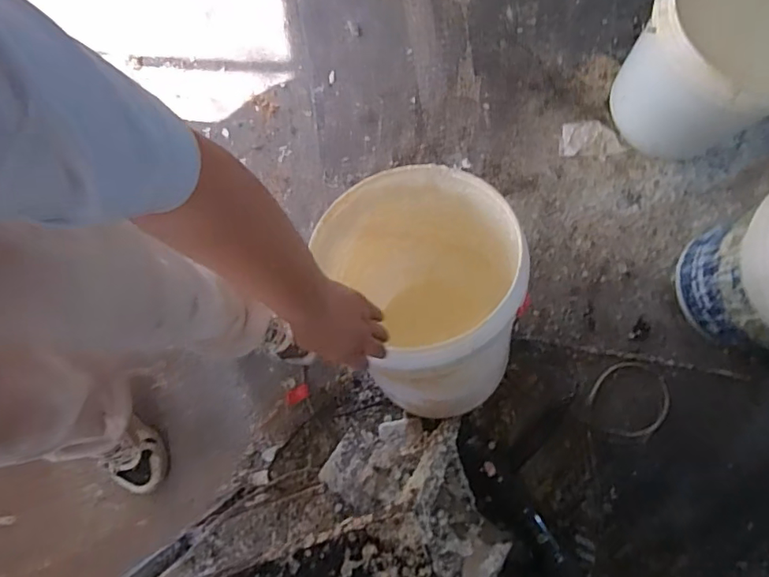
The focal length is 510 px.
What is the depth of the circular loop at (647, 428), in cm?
100.9
